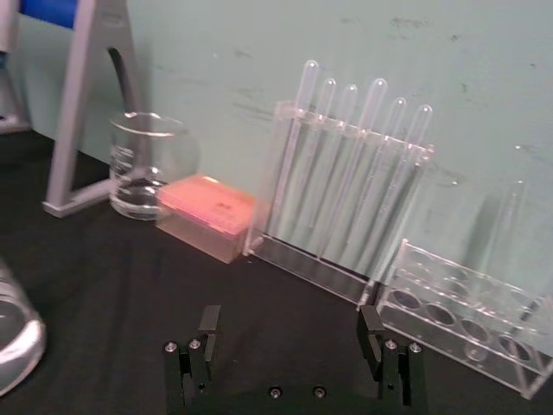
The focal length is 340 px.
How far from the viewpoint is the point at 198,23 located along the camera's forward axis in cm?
42.2

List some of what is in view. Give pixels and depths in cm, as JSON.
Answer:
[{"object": "test tube rack", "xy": [346, 198], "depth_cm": 41.0}]

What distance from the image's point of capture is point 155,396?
242 millimetres

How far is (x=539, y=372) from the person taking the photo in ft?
1.069

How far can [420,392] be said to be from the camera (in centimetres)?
12.3

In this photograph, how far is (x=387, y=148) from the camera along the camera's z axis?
0.358 metres

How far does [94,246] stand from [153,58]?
0.877 ft

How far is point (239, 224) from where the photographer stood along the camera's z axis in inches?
15.32

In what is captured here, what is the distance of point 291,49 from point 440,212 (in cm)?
24.7

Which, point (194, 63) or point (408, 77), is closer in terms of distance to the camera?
point (408, 77)

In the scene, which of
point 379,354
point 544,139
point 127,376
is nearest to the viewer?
point 379,354

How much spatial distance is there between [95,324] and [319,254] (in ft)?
0.886

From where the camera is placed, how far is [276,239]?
0.466 m

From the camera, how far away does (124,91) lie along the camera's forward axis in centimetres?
43.7

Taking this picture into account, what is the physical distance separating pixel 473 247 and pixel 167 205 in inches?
13.92

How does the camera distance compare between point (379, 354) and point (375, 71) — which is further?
point (375, 71)

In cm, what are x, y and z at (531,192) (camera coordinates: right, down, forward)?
(25.5, -1.5, 33.4)

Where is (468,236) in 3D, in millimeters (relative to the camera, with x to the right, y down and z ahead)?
(214, 32, 372)
